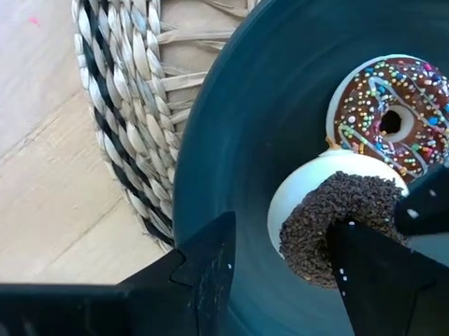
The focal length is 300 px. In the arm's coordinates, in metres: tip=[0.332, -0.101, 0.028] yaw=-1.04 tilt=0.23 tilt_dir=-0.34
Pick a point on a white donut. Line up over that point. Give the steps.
White donut: pixel (336, 219)
Spot straight below the gripper: (273, 223)
Error right in the picture ≈ 0.014 m
Error up in the picture ≈ 0.009 m
Picture right, in the arm's axes = (cos(yaw), sin(yaw)) = (cos(-1.04), sin(-1.04)) = (0.506, -0.862)
Picture up, in the arm's axes = (-sin(yaw), cos(yaw)) = (0.862, 0.506)
Move = error right * picture right + error up * picture up = 0.014 * (0.506, -0.862) + 0.009 * (0.862, 0.506) = (0.015, -0.008) m
Goal = tip + move = (0.332, -0.101) + (0.015, -0.008) = (0.347, -0.109) m
Length of the move = sqrt(0.015^2 + (-0.008)^2) = 0.017 m
Lined up to begin with (within 0.02 m)? 0.017 < 0.02, so yes
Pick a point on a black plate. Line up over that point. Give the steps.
Black plate: pixel (252, 140)
Spot straight below the gripper: (273, 223)
Error right in the picture ≈ -0.005 m
Error up in the picture ≈ 0.029 m
Picture right, in the arm's axes = (cos(yaw), sin(yaw)) = (cos(-1.04), sin(-1.04)) = (0.506, -0.862)
Picture up, in the arm's axes = (-sin(yaw), cos(yaw)) = (0.862, 0.506)
Move = error right * picture right + error up * picture up = -0.005 * (0.506, -0.862) + 0.029 * (0.862, 0.506) = (0.022, 0.019) m
Goal = tip + move = (0.332, -0.101) + (0.022, 0.019) = (0.354, -0.082) m
Length of the move = sqrt(0.022^2 + 0.019^2) = 0.029 m
Lined up to begin with (within 0.02 m)? 0.029 >= 0.02, so no
